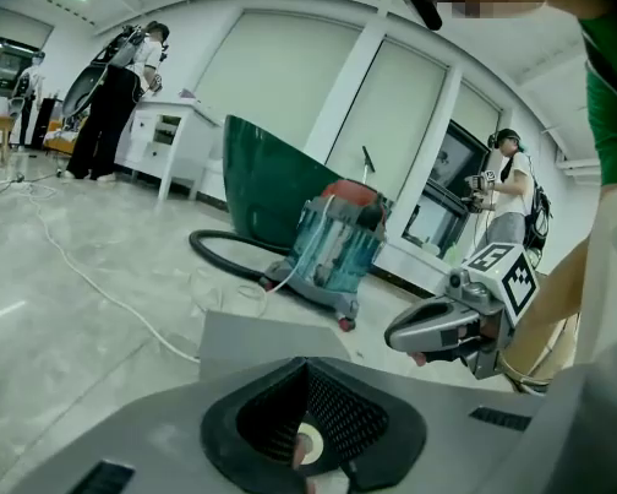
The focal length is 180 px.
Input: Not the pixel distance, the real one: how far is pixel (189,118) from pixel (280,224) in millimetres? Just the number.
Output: 1139
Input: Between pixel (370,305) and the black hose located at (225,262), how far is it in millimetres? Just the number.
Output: 713
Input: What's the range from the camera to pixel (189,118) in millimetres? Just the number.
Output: 1126
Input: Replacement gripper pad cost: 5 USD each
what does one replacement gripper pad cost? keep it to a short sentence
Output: One replacement gripper pad costs 5 USD.
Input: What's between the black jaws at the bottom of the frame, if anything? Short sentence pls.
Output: There's a small pale round thing visible between the jaws, but I can't tell what it is or whether it's being gripped.
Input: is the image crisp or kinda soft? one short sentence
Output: It's a bit soft, with fine detail smeared, especially on things further away.
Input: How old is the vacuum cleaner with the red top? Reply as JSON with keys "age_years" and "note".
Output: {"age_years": null, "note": "can't tell the age from a photo"}
